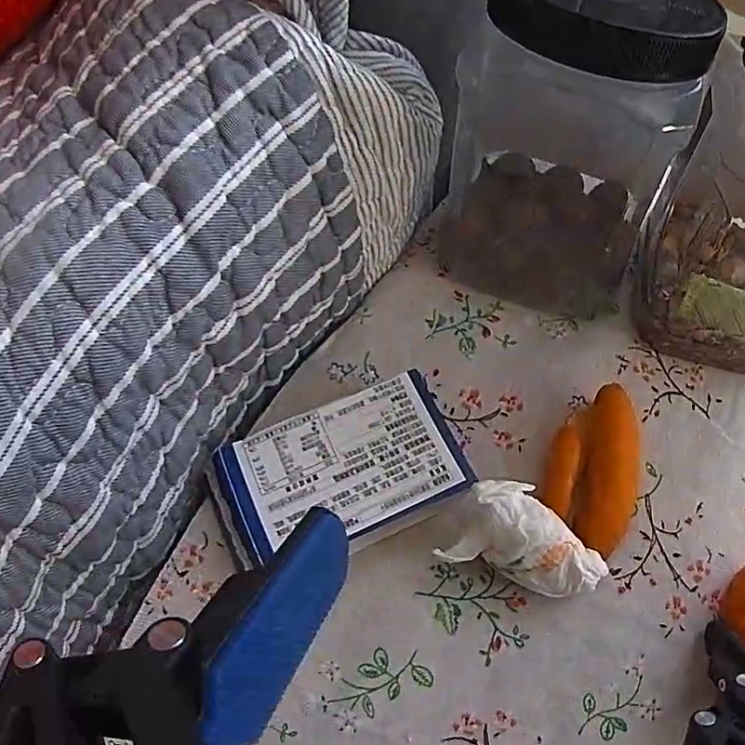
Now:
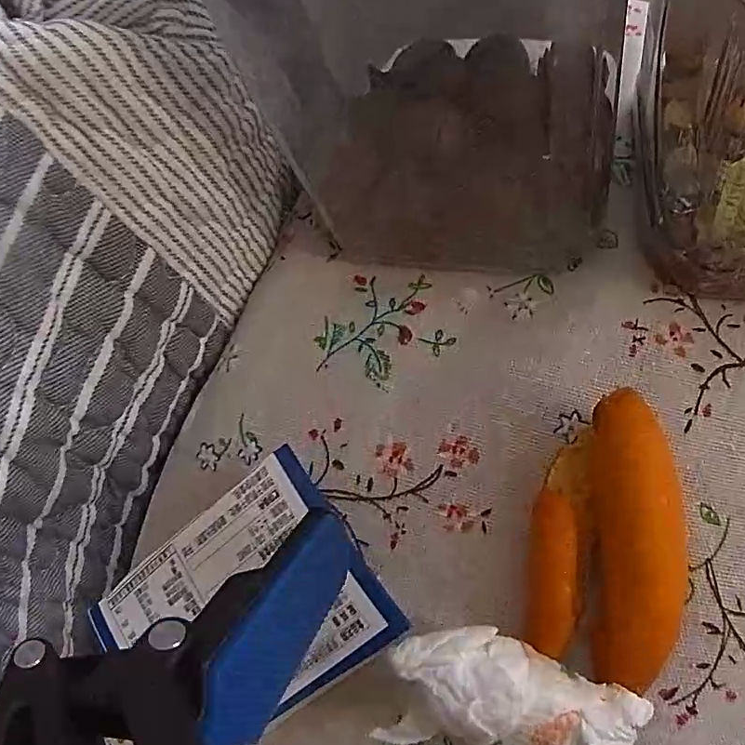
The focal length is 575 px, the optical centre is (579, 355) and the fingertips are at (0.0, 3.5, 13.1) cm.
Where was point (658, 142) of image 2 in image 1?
[657, 257]
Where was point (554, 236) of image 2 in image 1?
[588, 296]
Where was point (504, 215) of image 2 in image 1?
[561, 277]
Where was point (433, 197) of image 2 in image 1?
[521, 256]
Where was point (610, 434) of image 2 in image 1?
[607, 403]
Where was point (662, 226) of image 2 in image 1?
[649, 303]
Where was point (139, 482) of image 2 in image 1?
[275, 376]
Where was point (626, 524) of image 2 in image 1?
[608, 456]
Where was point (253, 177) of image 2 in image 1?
[414, 208]
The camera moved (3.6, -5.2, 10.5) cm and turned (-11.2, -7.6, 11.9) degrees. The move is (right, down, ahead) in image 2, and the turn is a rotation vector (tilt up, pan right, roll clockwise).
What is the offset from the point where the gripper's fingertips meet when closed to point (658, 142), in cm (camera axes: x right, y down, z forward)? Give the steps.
Match in image 1: (657, 257)
Lens distortion: small
Without the rotation = (657, 257) rotated by (11.2, 7.6, -11.9) degrees = (707, 108)
Parallax in x = 707 - 658 = 49 px
Pixels from centre = 707 - 579 = 128 px
Depth = (focal length · move right - pixels from centre · move ahead) / parallax = (575 · 3.6 - 128 · 10.5) / 49 = (2070 - 1344) / 49 = 726 / 49 = 14.8 cm
Right of the camera ≈ 2.2 cm
Down from the camera ≈ -5.8 cm
Offset = (right, down, depth) - fingertips = (2.2, -5.8, 14.8) - (0.0, 3.5, 13.1) = (2.2, -9.3, 1.7) cm
Between the fingers? no
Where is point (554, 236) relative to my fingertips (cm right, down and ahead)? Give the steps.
Match in image 1: (588, 296)
Lens distortion: small
Without the rotation = (588, 296) rotated by (11.2, 7.6, -11.9) degrees = (641, 169)
Parallax in x = 641 - 554 = 87 px
Pixels from centre = 641 - 579 = 62 px
Depth = (focal length · move right - pixels from centre · move ahead) / parallax = (575 · 3.6 - 62 · 10.5) / 87 = (2070 - 651) / 87 = 1419 / 87 = 16.3 cm
Right of the camera = (x - centre x) · depth / focal length = (554 - 579) · 16.3 / 575 = -0.7 cm
Down from the camera = (y - centre y) · depth / focal length = (236 - 355) · 16.3 / 575 = -3.4 cm
Offset = (right, down, depth) - fingertips = (-0.7, -3.4, 16.3) - (0.0, 3.5, 13.1) = (-0.7, -6.9, 3.2) cm
Between the fingers? no
